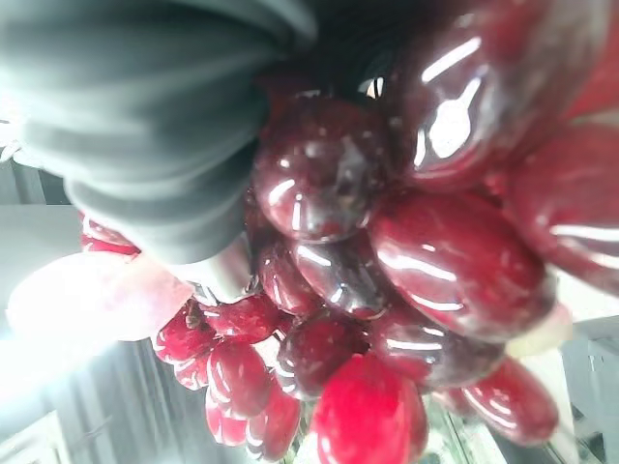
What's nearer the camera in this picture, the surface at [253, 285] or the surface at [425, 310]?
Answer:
surface at [425, 310]
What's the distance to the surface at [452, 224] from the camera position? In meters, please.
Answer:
0.057
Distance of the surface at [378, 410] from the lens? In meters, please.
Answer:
0.074
